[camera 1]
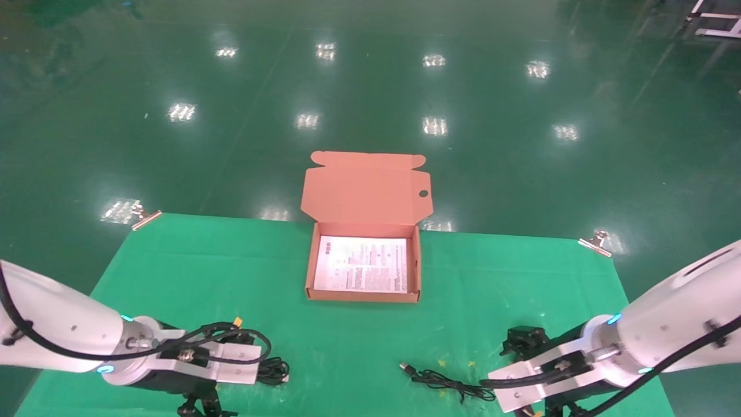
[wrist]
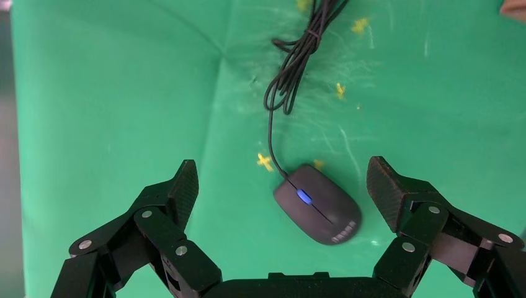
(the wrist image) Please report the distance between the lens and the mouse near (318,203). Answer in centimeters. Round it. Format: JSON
{"result_cm": 28}

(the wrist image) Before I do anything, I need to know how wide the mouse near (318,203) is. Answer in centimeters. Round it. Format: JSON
{"result_cm": 6}

